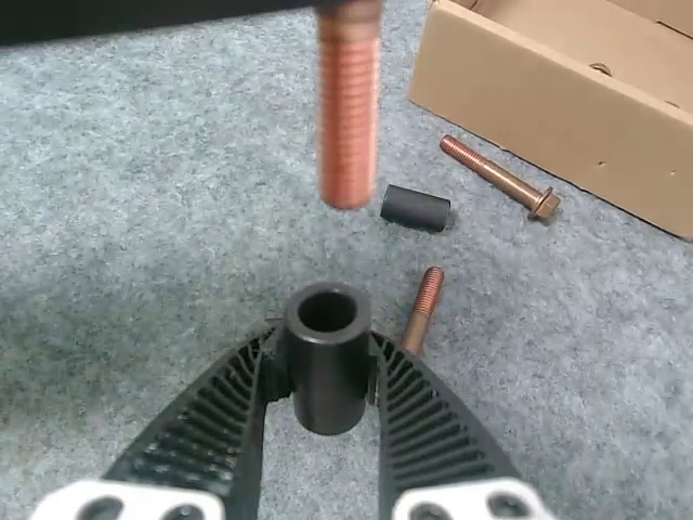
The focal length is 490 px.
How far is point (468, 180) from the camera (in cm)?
28.2
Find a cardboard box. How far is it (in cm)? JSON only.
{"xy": [501, 67], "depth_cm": 25.3}
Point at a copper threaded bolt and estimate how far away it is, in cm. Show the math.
Position in the image: (543, 205)
Edges: (446, 153), (554, 209)
Span in the image = √((554 − 446)² + (209 − 153)²) = 122 px
True span ≈ 6.8 cm
Distance = focal length × true span / span in the image = 490 × 6.8 / 122 = 27.3 cm
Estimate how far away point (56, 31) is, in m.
0.07
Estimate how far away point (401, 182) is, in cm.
27.6
